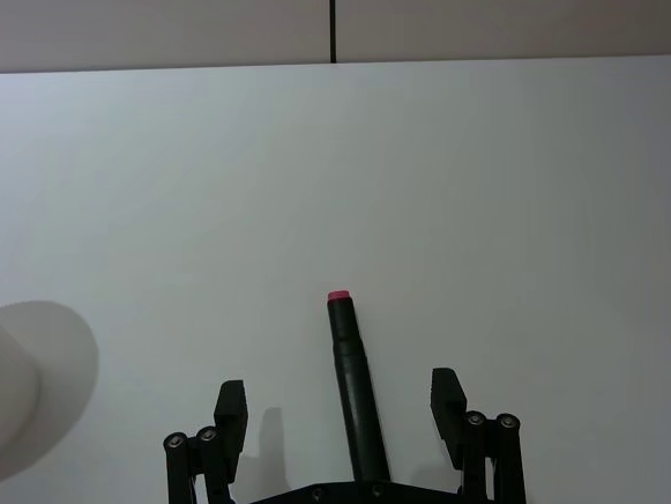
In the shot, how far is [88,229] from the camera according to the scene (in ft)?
0.99

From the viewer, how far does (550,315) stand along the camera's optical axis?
0.879ft

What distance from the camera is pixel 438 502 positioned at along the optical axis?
0.345 feet

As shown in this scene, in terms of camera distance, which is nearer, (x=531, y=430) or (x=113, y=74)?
(x=531, y=430)

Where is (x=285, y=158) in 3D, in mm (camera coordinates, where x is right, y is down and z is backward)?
(-37, -68, -335)

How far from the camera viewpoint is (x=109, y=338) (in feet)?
0.85

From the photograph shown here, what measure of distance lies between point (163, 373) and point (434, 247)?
0.589 ft

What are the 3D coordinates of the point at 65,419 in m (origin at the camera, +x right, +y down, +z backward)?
(-0.143, 0.088, -0.236)

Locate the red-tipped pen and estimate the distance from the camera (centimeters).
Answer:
[344, 336], 24.2 centimeters

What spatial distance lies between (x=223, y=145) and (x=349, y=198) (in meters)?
0.11

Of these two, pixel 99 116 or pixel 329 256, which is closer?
pixel 329 256

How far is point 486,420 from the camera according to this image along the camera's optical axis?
5.76 inches

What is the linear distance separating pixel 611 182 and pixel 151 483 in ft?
1.12

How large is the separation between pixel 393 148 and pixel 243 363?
18.8cm

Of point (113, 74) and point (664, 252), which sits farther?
point (113, 74)

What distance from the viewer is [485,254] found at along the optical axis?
29.0 centimetres

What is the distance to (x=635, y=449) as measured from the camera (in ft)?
0.74

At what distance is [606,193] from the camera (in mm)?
315
